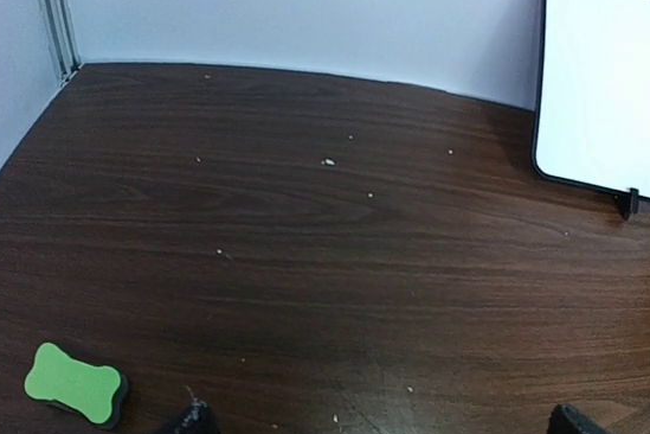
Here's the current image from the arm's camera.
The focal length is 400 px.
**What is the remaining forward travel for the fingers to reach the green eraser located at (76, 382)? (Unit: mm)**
65 millimetres

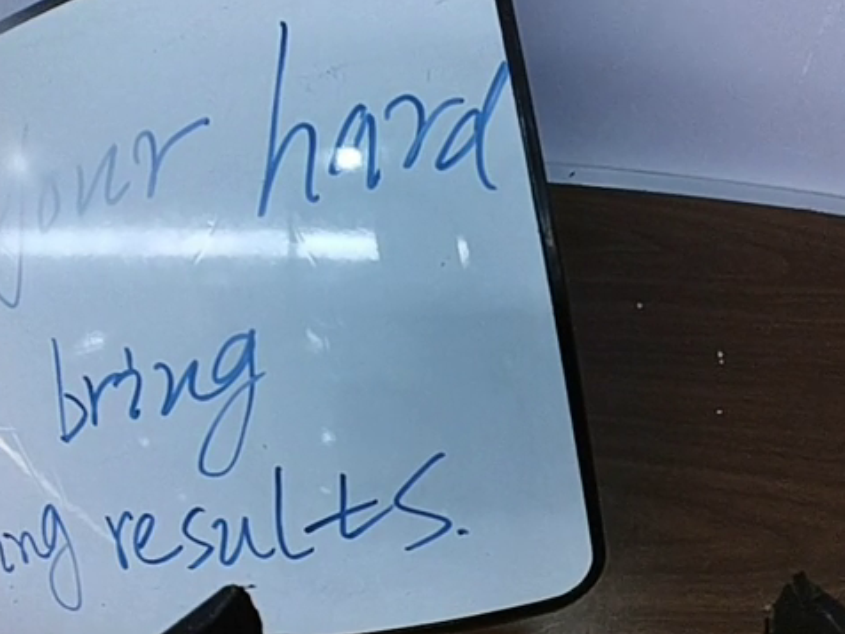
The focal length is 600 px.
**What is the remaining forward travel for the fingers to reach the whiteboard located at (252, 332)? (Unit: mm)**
122 millimetres

